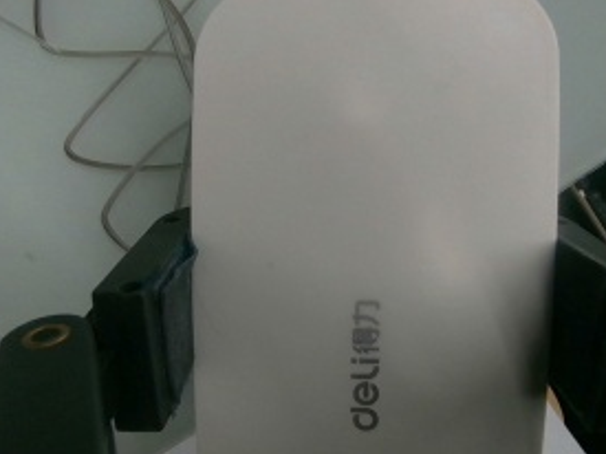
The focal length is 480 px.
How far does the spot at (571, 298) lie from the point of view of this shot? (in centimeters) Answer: About 7.6 cm.
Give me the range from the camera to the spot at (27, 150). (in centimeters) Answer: Its depth is about 11.5 cm.
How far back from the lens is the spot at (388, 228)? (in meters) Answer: Its depth is about 0.080 m.
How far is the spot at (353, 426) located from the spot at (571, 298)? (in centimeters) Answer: ~4.2 cm
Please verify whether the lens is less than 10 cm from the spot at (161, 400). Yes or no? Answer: yes
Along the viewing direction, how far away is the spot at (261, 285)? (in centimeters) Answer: Looks like 8.2 cm.
